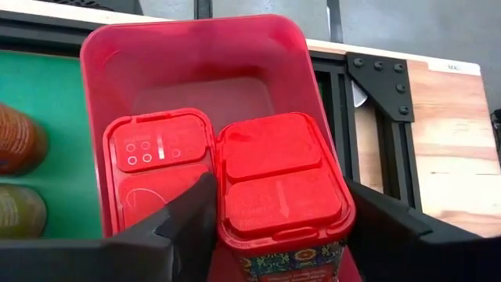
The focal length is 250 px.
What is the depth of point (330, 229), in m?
0.080
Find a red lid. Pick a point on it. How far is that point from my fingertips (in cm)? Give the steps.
Where the fingertips would meet: pixel (276, 185), depth ~ 10.9 cm
Red lid: pixel (287, 207), depth ~ 8.3 cm
Ahead = object depth - fingertip depth = 8.3 - 10.9 = -2.6 cm
Right of the fingertips ~ 0.1 cm
Down from the fingertips ~ 0.3 cm
Distance = sqrt(ahead**2 + right**2 + down**2) = sqrt((-2.6)**2 + 0.1**2 + 0.3**2) = 2.6 cm
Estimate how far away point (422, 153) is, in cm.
24.4
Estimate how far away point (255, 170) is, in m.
0.094
